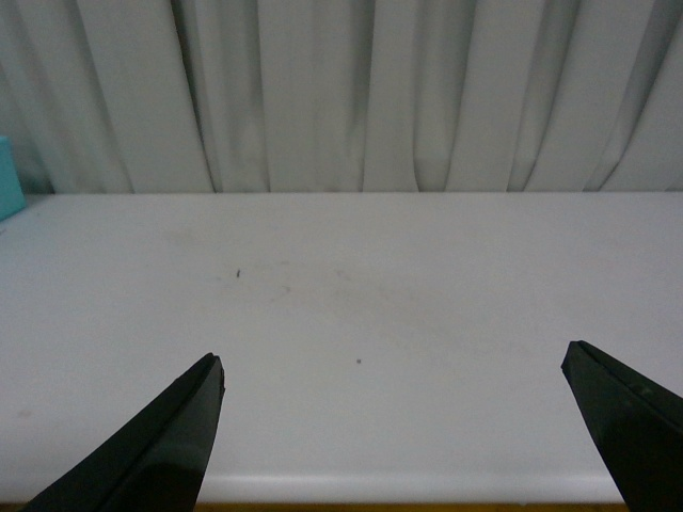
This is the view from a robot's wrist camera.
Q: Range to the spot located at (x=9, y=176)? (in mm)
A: 640 mm
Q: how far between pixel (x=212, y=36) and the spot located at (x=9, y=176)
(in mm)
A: 388 mm
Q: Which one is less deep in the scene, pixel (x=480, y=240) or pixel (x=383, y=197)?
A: pixel (x=480, y=240)
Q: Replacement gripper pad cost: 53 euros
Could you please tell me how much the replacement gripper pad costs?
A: The replacement gripper pad costs 53 euros.
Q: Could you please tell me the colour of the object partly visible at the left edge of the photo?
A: Teal blue
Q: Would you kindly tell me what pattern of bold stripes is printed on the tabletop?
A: The tabletop has no bold stripes; it is a plain pale surface with a few small marks.
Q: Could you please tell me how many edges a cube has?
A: Twelve edges
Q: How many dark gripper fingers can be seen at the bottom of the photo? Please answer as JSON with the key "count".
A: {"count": 2}
